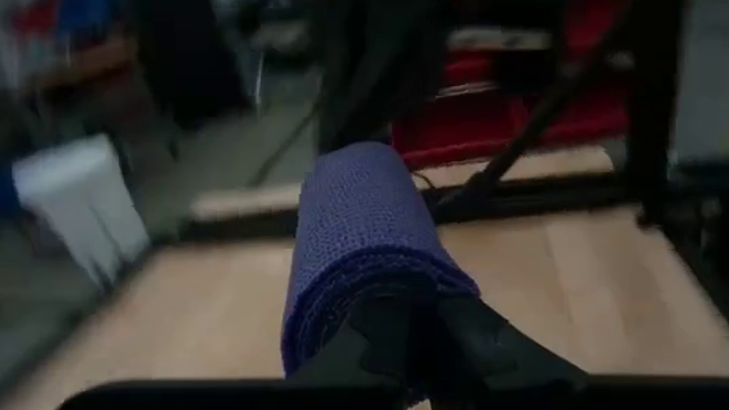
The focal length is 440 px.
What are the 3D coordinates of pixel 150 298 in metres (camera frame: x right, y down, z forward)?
(-0.299, 0.131, 0.620)

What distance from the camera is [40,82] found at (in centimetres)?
299.5

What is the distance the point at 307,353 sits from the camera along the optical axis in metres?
0.094

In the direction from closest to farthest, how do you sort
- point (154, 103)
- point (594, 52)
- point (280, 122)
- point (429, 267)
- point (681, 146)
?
point (429, 267)
point (594, 52)
point (681, 146)
point (154, 103)
point (280, 122)

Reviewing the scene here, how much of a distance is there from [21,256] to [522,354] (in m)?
3.639

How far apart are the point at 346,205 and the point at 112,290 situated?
2.138 feet

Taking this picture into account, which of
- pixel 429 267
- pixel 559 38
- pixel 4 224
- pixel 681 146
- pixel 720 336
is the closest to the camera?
pixel 429 267

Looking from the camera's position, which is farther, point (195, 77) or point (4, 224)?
point (195, 77)

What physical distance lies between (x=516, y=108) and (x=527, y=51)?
5.726 feet

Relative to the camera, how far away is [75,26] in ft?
14.010

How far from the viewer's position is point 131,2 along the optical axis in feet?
13.055

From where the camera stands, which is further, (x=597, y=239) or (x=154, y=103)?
(x=154, y=103)

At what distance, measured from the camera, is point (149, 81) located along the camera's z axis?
163.38 inches

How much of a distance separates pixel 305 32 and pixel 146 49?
4541mm

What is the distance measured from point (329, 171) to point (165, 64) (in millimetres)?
4652

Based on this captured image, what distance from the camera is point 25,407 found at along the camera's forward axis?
1.587 ft

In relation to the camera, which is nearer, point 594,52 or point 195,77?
point 594,52

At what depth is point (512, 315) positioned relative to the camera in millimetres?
434

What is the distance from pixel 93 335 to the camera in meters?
0.576

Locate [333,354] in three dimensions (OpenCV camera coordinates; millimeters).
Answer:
(-4, 22, 64)

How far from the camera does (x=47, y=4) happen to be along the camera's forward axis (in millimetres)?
4220

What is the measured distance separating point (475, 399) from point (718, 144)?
8.303ft

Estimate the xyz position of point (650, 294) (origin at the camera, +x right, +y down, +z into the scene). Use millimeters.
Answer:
(276, 86, 416)
